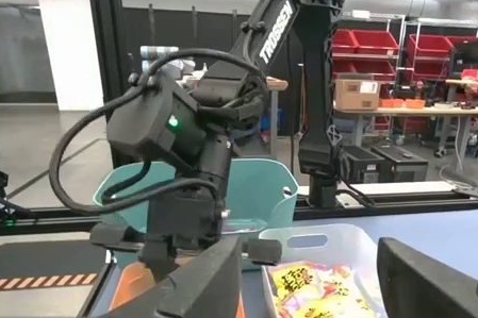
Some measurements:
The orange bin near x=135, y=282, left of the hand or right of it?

Left

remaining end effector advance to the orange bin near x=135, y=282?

22.9 centimetres

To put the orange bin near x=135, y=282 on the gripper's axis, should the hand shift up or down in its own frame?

Down

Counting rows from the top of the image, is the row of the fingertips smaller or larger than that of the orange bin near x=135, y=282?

Smaller

